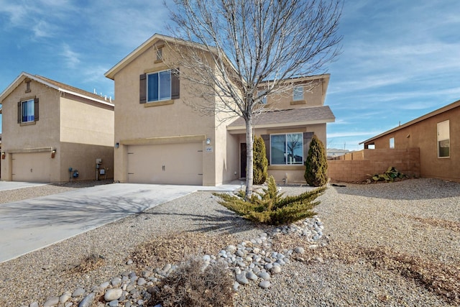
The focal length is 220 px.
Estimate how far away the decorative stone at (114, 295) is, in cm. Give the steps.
Edge pixels: (103, 297), (122, 291)
Physical span: about 22.6 cm
Span in the image = sqrt((122 - 103)^2 + (297 - 291)^2) = 20 px
Depth = focal length * physical span / span in the image = 220 * 22.6 / 20 = 248.6 cm
